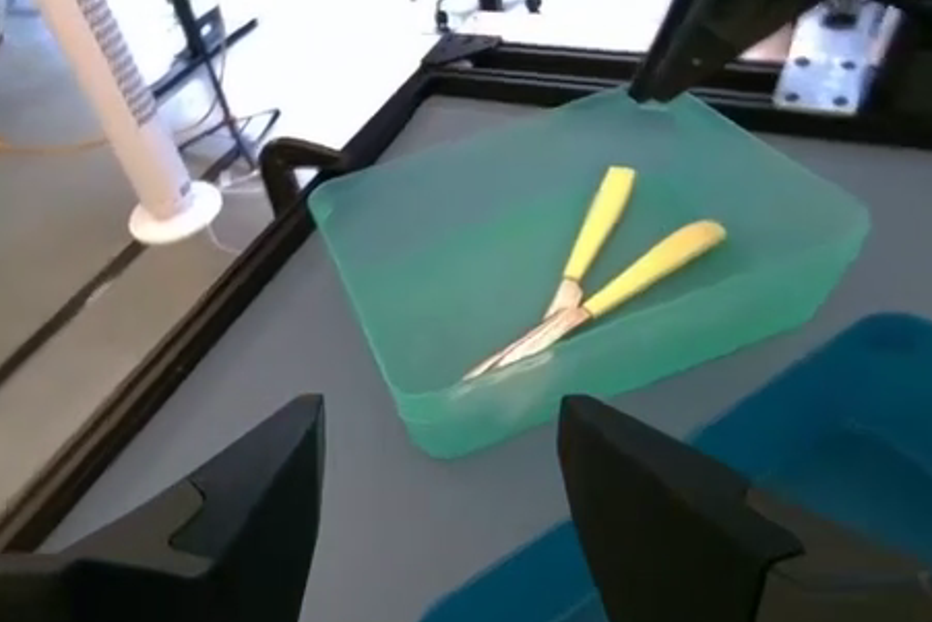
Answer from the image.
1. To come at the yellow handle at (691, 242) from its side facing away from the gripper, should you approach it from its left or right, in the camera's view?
right
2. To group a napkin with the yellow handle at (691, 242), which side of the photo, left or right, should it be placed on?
right
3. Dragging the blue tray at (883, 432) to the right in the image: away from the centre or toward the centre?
away from the centre
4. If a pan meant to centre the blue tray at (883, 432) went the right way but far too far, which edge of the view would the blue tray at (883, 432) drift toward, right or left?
left
